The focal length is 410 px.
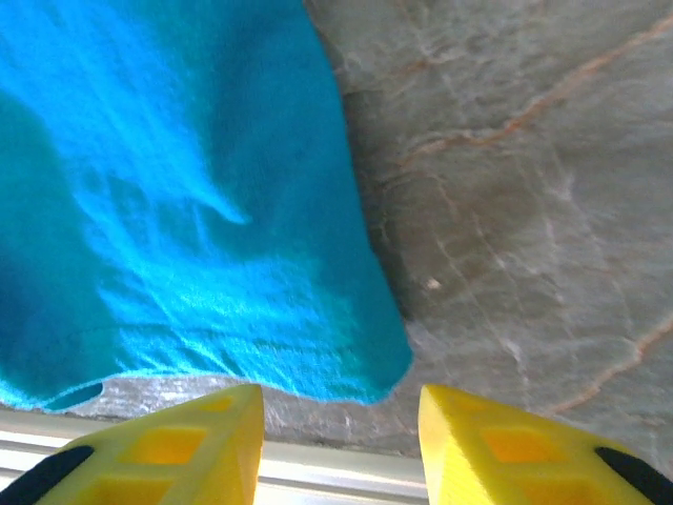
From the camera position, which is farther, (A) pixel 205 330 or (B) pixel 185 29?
(A) pixel 205 330

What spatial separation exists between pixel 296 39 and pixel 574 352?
9.7 cm

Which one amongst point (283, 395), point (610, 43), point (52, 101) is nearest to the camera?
point (610, 43)

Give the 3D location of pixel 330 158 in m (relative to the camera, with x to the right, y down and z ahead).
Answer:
(-0.002, -0.018, 0.083)

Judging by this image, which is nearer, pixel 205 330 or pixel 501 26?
pixel 501 26

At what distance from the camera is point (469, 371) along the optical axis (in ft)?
0.373

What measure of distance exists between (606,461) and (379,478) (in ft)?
0.357

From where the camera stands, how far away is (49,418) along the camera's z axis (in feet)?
0.592

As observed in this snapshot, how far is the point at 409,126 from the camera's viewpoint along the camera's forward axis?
0.080m

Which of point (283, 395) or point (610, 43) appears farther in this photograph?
point (283, 395)

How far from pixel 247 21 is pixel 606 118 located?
0.066m

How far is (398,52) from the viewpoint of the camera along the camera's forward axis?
0.239 ft

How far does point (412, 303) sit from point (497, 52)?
5.9 centimetres

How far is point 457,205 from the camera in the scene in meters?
0.087

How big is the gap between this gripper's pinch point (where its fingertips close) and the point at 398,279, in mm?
32

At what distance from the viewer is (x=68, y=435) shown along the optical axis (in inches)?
7.08

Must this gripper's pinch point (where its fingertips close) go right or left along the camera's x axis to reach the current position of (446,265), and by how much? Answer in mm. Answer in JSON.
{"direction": "right", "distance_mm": 24}

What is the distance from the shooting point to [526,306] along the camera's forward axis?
0.098m

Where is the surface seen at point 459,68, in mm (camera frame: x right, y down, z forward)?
(21, -32, 73)

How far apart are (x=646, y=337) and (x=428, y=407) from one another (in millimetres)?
56

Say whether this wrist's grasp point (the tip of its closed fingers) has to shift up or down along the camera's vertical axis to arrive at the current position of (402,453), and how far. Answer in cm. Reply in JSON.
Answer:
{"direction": "down", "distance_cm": 3.6}

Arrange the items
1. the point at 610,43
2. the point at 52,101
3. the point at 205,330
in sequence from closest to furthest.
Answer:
the point at 610,43 < the point at 52,101 < the point at 205,330

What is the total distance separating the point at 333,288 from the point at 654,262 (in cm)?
6.8

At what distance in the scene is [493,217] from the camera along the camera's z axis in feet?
0.285

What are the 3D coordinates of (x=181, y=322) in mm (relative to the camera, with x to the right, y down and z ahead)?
(-43, 20, 109)

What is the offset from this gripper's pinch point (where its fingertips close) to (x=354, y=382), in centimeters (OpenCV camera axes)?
(0.3, -0.2, 0.7)

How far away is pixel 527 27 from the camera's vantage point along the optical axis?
67mm
